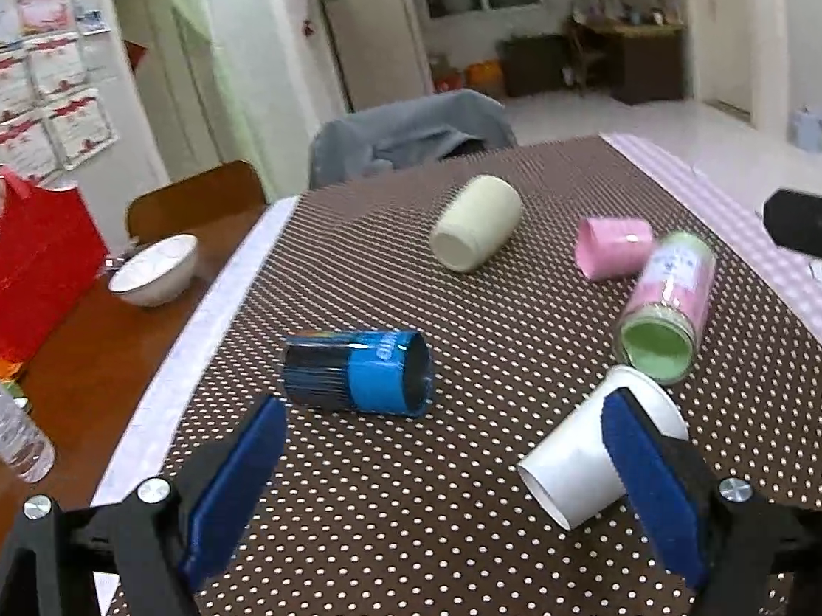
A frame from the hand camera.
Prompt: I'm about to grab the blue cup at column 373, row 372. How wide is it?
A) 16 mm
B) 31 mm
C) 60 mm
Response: C

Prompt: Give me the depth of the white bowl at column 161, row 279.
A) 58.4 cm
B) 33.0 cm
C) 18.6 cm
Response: A

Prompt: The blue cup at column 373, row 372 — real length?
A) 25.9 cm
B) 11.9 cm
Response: B

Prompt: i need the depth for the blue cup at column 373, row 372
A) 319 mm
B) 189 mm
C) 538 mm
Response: A

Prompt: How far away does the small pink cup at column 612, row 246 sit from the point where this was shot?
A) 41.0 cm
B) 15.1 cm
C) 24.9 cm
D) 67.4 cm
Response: A

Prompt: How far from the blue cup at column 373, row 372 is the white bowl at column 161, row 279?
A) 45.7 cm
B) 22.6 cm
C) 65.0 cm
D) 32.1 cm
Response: A

